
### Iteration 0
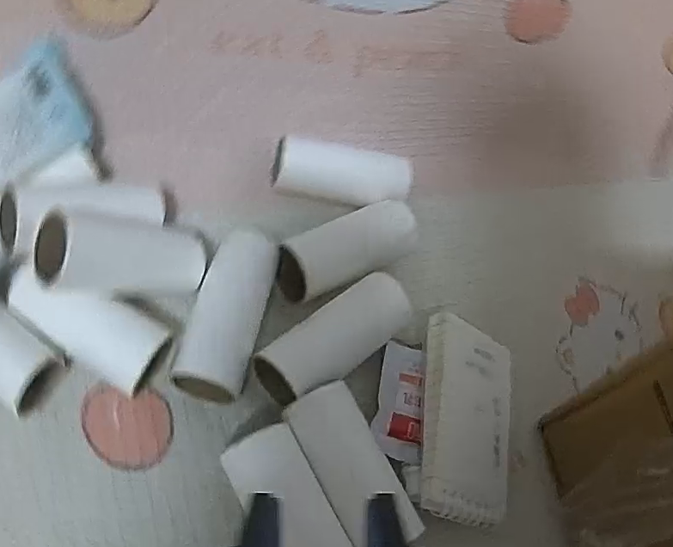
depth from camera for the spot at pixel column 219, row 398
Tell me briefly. About 31.4 cm.

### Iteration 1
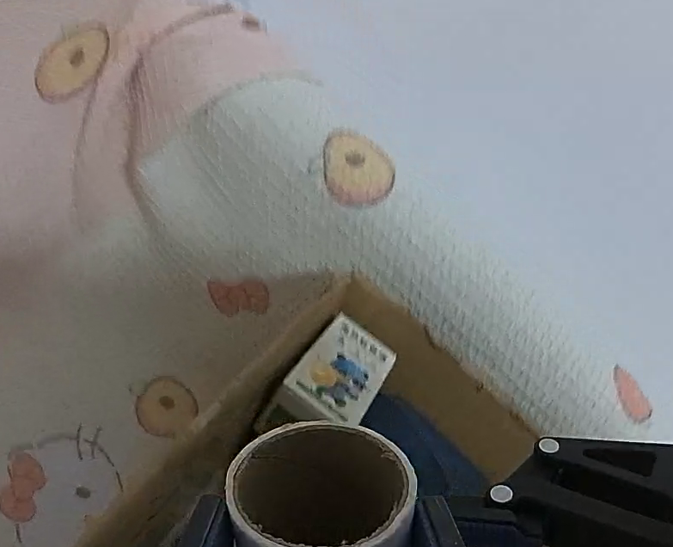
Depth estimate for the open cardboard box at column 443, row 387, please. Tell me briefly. It's roughly 34.5 cm from the lens.
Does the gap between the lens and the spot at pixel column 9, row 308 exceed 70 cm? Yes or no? No
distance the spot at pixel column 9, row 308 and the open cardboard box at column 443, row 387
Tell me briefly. Roughly 35.9 cm in a straight line.
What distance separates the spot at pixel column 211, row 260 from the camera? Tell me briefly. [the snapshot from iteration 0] Roughly 35.8 cm.

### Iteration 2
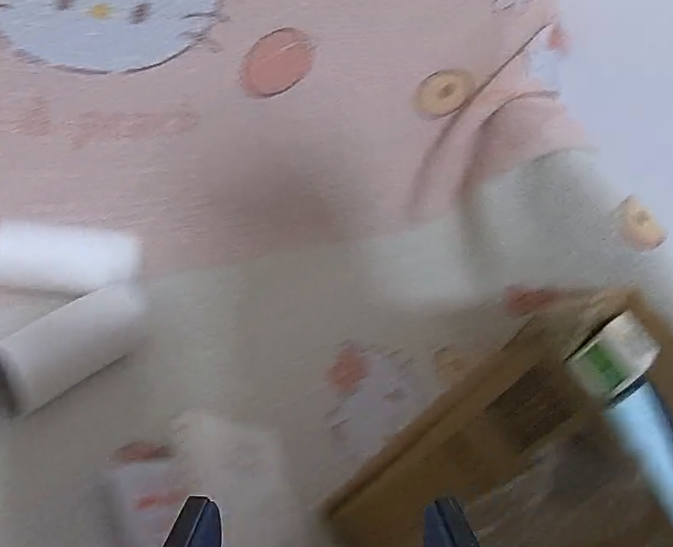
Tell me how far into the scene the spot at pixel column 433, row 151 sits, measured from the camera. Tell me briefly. The depth is 59.0 cm.
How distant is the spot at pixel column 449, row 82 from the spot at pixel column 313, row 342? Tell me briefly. Best guess: 33.4 cm.
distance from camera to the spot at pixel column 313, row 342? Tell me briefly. 43.4 cm, roughly.

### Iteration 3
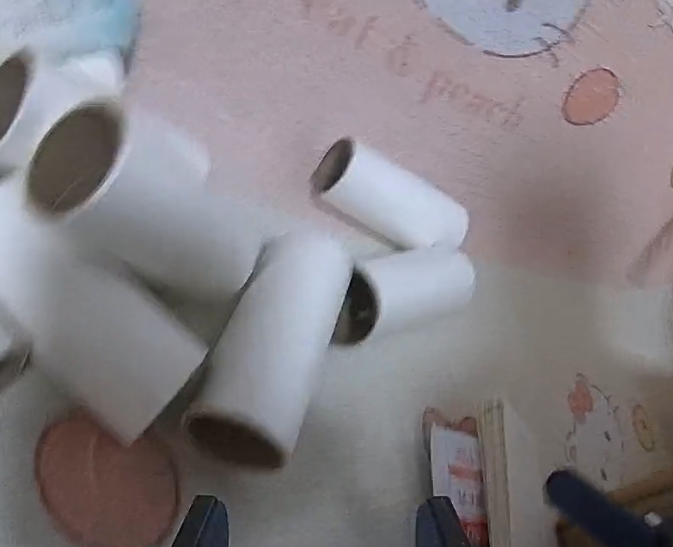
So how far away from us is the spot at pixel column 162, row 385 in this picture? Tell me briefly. About 16.7 cm.

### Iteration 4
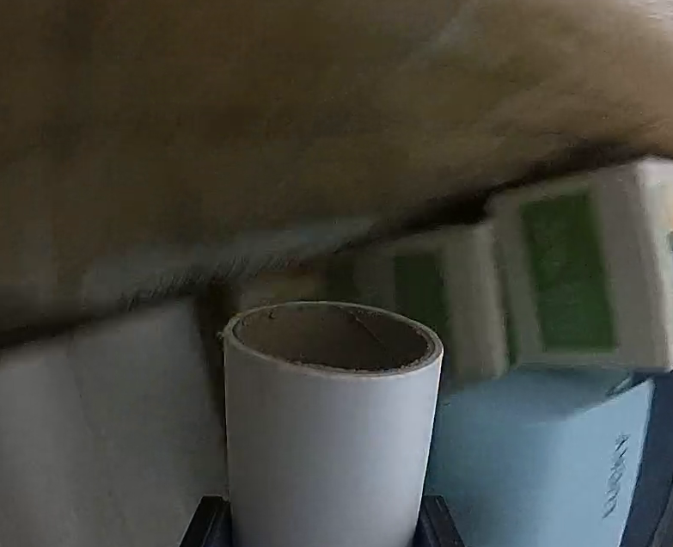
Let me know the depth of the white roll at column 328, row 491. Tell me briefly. Depth: 8.5 cm.
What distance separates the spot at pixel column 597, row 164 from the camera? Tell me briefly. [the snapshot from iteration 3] It's 47.7 cm away.
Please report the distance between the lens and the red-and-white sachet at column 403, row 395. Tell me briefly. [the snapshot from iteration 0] 33.7 cm from the camera.
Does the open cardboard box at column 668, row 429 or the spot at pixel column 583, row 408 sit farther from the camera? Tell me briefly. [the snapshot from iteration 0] My answer is the spot at pixel column 583, row 408.
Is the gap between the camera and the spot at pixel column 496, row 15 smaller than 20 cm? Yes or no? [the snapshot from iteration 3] No
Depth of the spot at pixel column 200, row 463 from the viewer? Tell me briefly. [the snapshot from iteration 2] That's 26.6 cm.
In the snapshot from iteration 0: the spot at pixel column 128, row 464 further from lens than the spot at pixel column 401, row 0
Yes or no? No
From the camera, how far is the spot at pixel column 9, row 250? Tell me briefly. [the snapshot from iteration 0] Depth: 27.1 cm.
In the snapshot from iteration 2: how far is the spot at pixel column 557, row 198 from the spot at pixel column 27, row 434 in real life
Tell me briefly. Somewhere around 50.4 cm.
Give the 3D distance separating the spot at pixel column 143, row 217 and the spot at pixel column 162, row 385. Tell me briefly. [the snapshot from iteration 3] They're about 5.6 cm apart.
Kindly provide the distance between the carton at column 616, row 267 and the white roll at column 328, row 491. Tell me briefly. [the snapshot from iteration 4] Close to 7.7 cm.
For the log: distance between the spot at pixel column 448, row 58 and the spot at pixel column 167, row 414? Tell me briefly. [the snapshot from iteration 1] approx 37.7 cm
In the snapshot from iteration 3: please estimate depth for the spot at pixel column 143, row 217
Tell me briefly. The depth is 16.3 cm.
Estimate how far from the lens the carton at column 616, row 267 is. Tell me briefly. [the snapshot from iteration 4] 10.5 cm.
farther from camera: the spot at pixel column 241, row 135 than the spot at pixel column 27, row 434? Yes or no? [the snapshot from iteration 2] Yes
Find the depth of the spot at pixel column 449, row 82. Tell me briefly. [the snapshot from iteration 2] Roughly 56.2 cm.
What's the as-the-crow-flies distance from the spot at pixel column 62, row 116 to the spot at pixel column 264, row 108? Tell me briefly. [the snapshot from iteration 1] roughly 18.1 cm
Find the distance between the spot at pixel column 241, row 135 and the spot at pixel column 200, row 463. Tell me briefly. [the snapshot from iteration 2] It's about 28.5 cm.
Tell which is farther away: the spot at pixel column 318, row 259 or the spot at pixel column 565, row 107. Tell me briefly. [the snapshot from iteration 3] The spot at pixel column 565, row 107 is farther.
